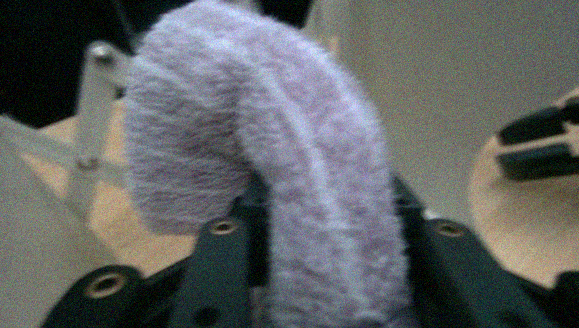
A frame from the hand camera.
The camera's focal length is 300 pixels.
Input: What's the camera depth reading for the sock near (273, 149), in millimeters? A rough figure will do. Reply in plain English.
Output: It's about 81 millimeters away.
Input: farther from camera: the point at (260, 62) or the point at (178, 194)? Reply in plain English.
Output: The farther one is the point at (178, 194).
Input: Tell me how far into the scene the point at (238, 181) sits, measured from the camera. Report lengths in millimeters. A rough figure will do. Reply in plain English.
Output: 119 millimeters, roughly.
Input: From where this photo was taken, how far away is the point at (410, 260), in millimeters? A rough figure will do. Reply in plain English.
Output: Approximately 75 millimeters.
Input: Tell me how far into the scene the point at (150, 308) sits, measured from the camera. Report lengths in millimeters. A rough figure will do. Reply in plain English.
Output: Estimated at 62 millimeters.
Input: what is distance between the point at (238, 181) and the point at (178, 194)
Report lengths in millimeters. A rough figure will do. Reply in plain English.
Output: It comes to 26 millimeters.
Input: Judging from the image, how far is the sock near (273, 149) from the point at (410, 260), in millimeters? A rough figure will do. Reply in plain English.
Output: My estimate is 46 millimeters.
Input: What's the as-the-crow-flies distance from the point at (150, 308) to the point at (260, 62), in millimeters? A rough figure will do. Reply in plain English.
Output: approx 69 millimeters
